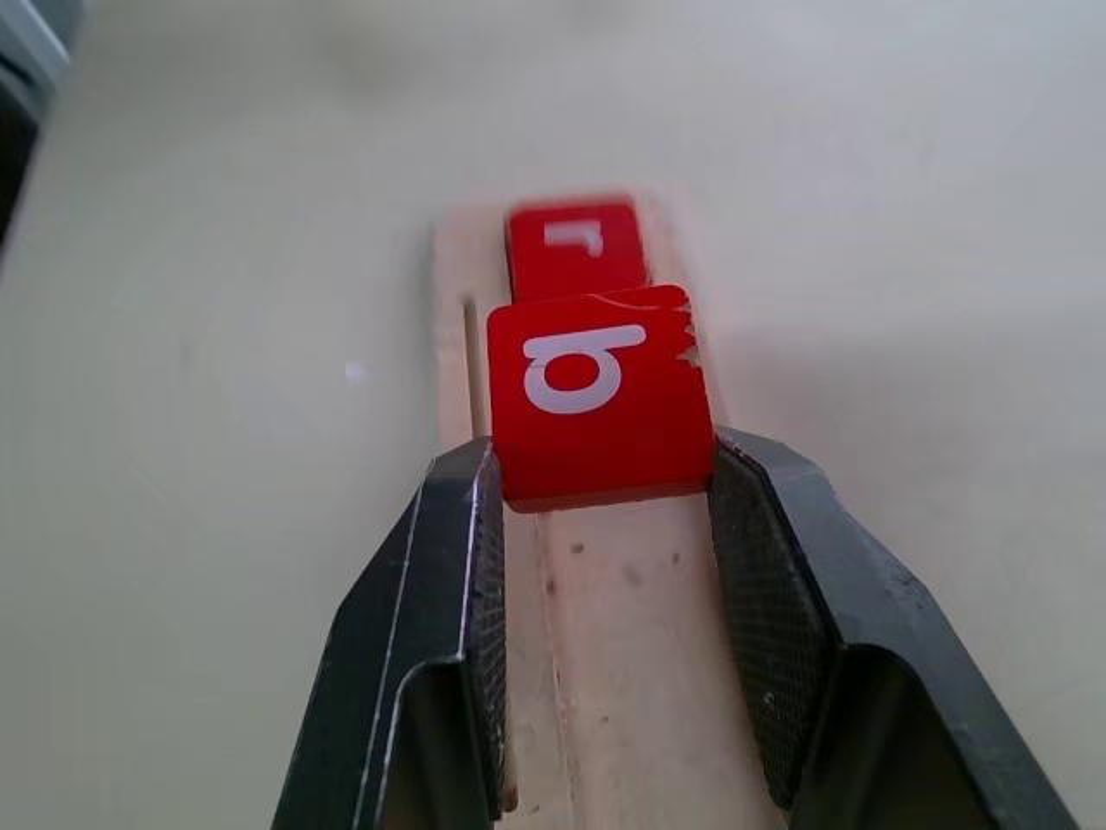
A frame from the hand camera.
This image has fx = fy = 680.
The red block at pixel (600, 414) is approximately 3.1 centimeters in width.
